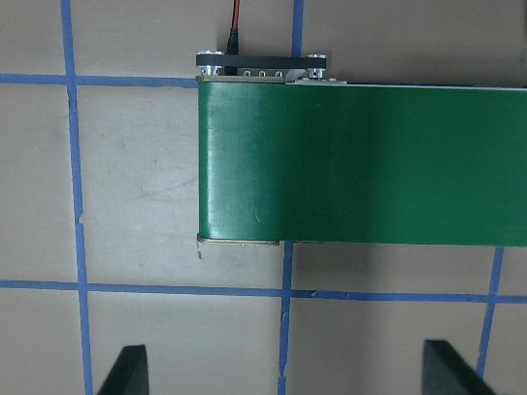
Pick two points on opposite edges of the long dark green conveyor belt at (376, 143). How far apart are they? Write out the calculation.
Physical span ≈ 14.6 cm
Edges: (375, 242), (377, 86)
Span in pixels = sqrt((377 - 375)^2 + (242 - 86)^2) = 156 px
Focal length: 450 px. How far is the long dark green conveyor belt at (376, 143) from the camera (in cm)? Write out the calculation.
Distance from the camera = focal length * physical span / span in pixels = 450 * 14.6 / 156 = 42.1 cm
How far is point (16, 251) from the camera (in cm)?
52.4
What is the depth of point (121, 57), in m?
0.472
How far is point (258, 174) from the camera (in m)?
0.424
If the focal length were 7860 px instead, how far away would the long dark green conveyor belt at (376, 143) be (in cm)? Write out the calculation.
Distance from the camera = focal length * physical span / span in pixels = 7860 * 14.6 / 156 = 735.6 cm
